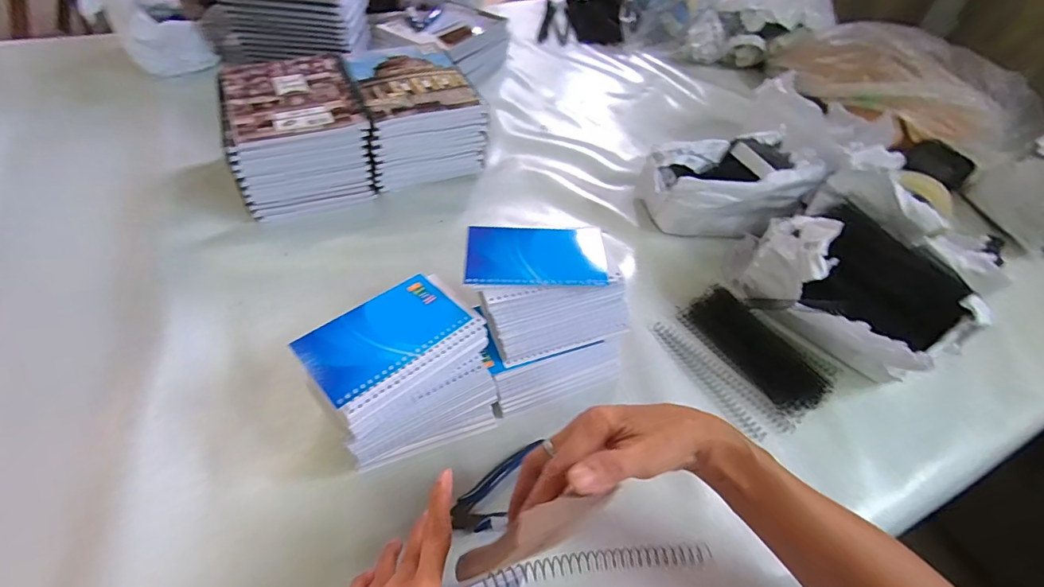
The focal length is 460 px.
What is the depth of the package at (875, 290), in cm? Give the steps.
Endpoints: (814, 196), (935, 365)
Physical size ≈ 22.8 cm
Apparent size = √((935 − 814)² + (365 − 196)²) = 208 px
Depth = focal length × physical size ÷ apparent size = 460 × 22.8 ÷ 208 = 50.4 cm
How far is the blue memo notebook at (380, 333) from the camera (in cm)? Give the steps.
Endpoints: (313, 379), (447, 294)
Physical size ≈ 13.5 cm
Apparent size = √((447 − 313)² + (379 − 294)²) = 159 px
Depth = focal length × physical size ÷ apparent size = 460 × 13.5 ÷ 159 = 39.1 cm
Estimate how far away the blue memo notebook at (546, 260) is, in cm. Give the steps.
Endpoints: (465, 259), (607, 259)
Physical size ≈ 13.4 cm
Apparent size = 607 − 465 = 142 px
Depth = focal length × physical size ÷ apparent size = 460 × 13.4 ÷ 142 = 43.4 cm
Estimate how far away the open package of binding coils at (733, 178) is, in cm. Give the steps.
Endpoints: (638, 195), (831, 171)
Physical size ≈ 26.0 cm
Apparent size = √((831 − 638)² + (195 − 171)²) = 194 px
Depth = focal length × physical size ÷ apparent size = 460 × 26.0 ÷ 194 = 61.6 cm
